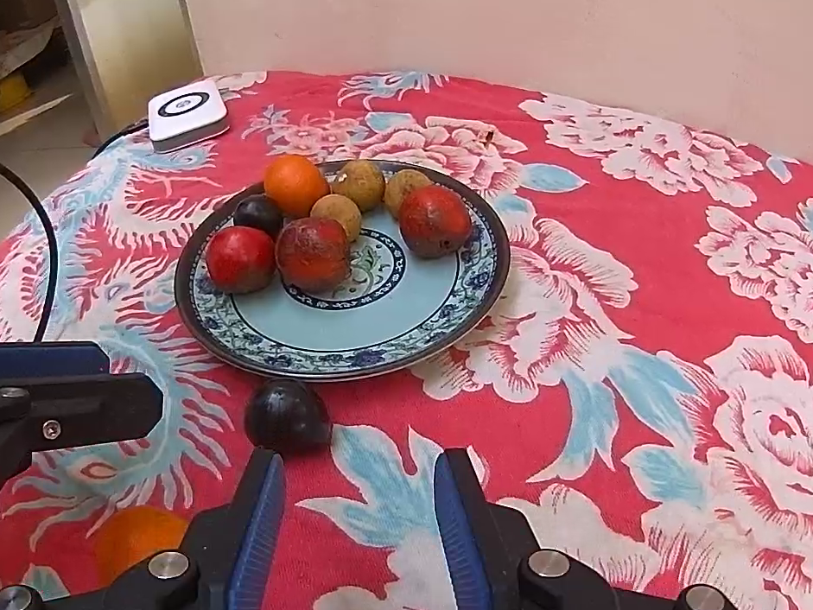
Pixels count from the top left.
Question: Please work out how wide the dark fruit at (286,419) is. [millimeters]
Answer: About 28 mm, judging by the image.

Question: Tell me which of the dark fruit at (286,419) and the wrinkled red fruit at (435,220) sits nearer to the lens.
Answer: The dark fruit is nearer the lens.

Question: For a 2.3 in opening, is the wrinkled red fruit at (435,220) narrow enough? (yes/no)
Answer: yes

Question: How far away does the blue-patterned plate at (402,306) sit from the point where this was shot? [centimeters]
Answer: Around 22 cm.

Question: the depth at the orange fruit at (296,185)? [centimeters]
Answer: The orange fruit at (296,185) sits about 25 cm away.

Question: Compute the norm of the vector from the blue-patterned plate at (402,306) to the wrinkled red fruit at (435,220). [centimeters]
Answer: Roughly 4 cm in a straight line.

